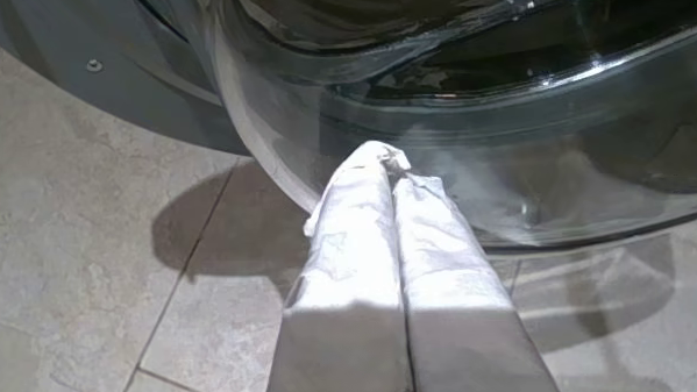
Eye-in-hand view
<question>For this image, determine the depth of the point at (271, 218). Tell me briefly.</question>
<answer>Around 0.818 m.</answer>
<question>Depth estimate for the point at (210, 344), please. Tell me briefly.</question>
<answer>0.757 m.</answer>
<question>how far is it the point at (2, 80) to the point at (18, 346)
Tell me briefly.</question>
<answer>Close to 0.329 m.</answer>
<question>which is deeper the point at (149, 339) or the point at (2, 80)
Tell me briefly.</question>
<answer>My answer is the point at (2, 80).</answer>
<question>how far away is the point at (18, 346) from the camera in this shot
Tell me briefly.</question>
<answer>Its depth is about 0.750 m.</answer>
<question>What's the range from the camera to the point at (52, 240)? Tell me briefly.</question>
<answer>Maybe 0.801 m.</answer>
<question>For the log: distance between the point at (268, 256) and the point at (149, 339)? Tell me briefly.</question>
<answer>I get 0.148 m.</answer>
